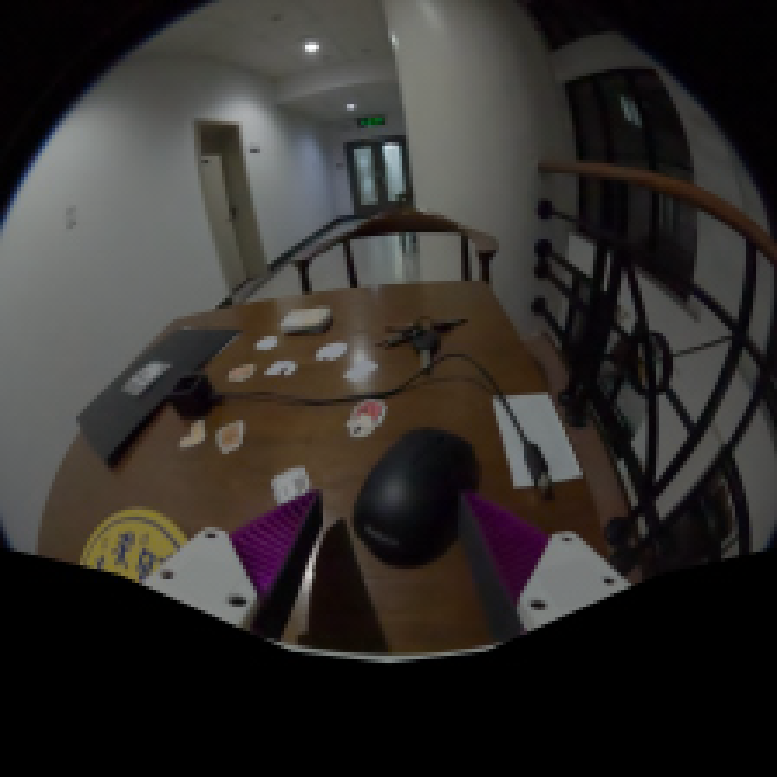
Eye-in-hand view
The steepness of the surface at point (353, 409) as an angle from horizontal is 0 deg.
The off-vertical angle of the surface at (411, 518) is 51 deg.
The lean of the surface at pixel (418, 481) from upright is 71 deg.
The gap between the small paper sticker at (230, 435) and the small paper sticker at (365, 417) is 10.7 cm.
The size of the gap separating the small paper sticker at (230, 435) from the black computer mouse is 14.9 cm.
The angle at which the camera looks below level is 39 deg.
